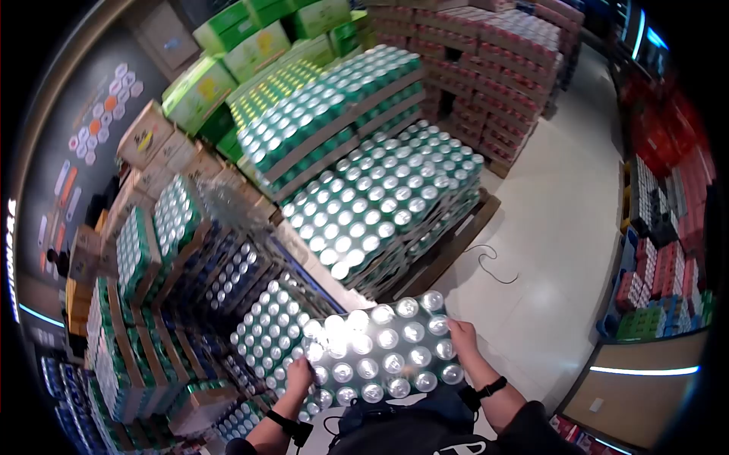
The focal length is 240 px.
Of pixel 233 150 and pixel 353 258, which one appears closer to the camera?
pixel 353 258

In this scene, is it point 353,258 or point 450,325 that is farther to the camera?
point 353,258

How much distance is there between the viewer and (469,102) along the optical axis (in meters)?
1.24

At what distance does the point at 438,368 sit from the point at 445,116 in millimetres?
1669

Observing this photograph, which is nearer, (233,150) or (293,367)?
(293,367)

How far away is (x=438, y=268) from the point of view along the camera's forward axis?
52.92 inches

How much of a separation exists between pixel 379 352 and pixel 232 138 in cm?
136.2

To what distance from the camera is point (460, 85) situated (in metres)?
1.16

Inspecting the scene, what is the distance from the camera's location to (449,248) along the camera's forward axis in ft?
4.53

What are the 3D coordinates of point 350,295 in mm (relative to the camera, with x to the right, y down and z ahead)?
(-106, 385, 1510)

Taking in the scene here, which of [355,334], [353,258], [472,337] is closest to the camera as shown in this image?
[472,337]

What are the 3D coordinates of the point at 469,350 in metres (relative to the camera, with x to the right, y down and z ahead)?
(0.227, 0.248, 0.436)

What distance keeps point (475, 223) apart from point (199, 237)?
59.81 inches

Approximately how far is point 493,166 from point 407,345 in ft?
4.98

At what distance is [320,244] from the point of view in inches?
30.85

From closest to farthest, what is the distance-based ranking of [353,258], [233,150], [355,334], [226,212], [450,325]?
[450,325] < [355,334] < [353,258] < [226,212] < [233,150]

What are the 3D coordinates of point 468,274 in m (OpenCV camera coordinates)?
(0.648, 0.235, 1.379)

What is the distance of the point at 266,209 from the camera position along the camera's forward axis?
149.0 cm

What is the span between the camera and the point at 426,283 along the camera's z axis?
1.33 metres

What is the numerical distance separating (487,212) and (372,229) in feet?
3.38

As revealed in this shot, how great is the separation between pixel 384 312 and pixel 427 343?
0.14 metres

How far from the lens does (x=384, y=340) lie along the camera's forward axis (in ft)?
1.80

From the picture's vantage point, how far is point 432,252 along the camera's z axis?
1.33 meters
